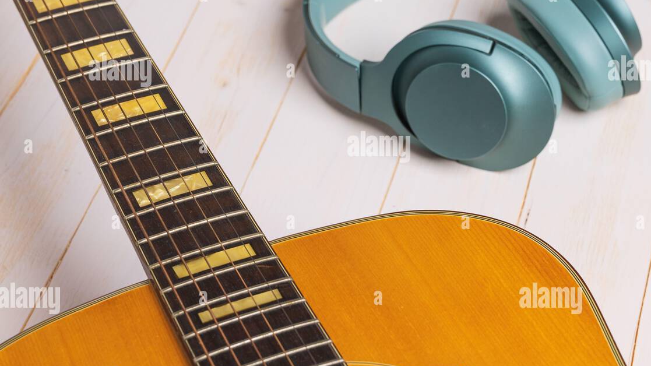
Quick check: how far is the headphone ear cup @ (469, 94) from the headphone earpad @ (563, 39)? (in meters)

around 0.060 meters

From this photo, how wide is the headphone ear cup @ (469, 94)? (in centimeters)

around 6.5 centimeters

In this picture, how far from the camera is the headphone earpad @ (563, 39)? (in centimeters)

around 61.3 centimeters

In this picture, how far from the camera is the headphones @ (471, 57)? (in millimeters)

around 584 millimeters

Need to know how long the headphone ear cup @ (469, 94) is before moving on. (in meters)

around 0.093 meters

